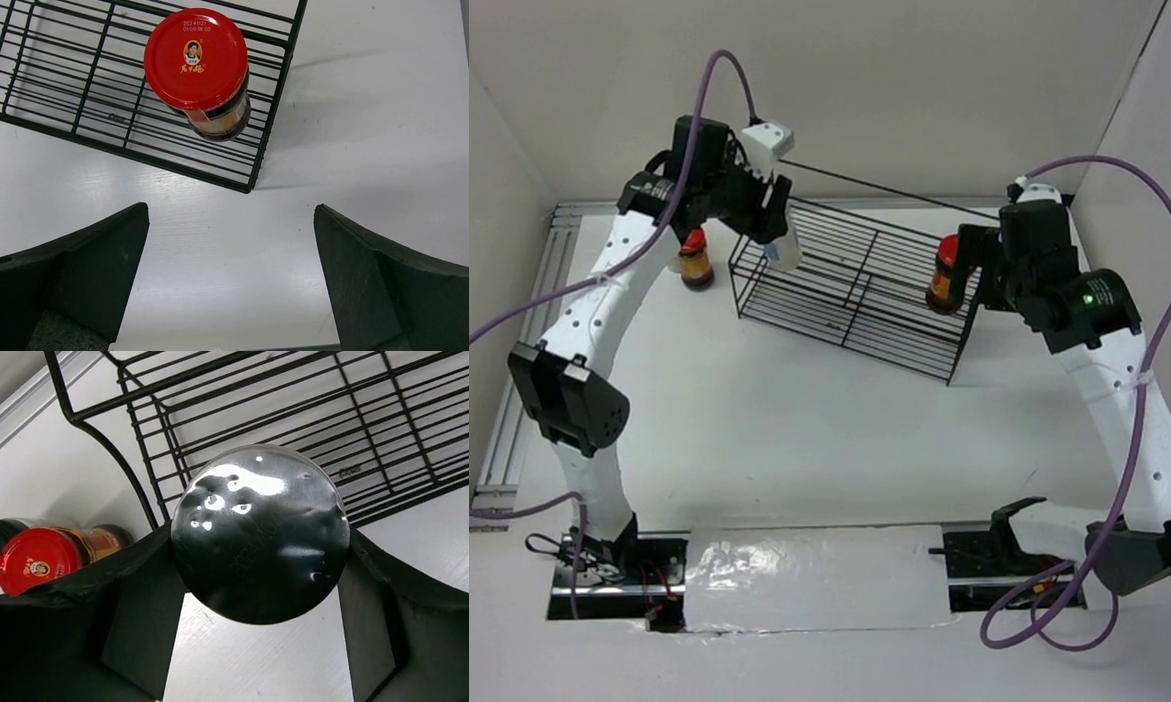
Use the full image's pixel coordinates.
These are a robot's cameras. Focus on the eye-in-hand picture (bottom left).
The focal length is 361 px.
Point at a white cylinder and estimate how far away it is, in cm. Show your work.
Pixel: (259, 533)
Opposite edges: (234, 450), (285, 619)
Span in pixels = √((285 - 234)² + (619 - 450)²) = 177 px
Actual span ≈ 5.6 cm
Distance = focal length × actual span / span in pixels = 361 × 5.6 / 177 = 11.4 cm
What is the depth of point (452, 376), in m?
0.436
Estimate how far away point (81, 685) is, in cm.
6.9
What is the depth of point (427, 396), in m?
0.434
